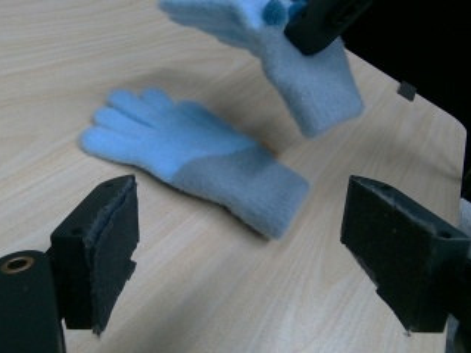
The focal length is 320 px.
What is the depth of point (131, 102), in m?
0.204
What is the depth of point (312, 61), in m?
0.165
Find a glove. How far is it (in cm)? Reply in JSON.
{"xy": [159, 136], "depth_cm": 18.8}
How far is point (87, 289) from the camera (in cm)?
6.9
